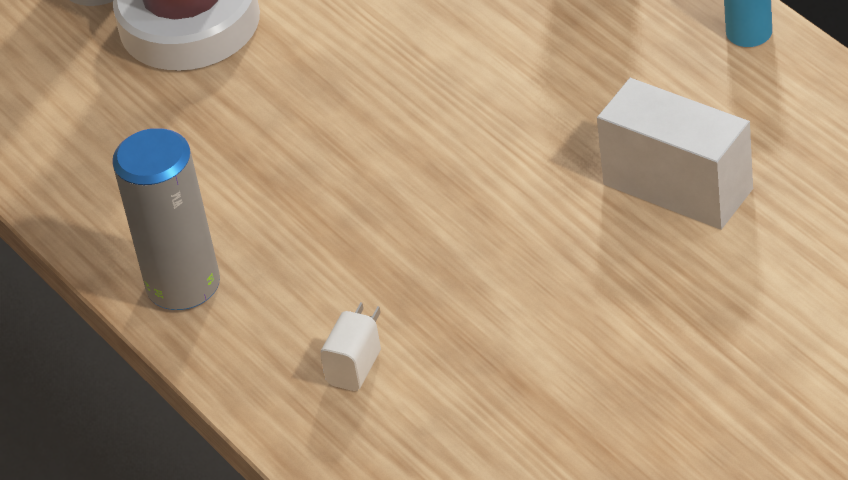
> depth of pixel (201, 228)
2.13 m
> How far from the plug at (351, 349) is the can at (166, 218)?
0.15 m
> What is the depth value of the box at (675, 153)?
2.13 m
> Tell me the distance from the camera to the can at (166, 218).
2.10 m
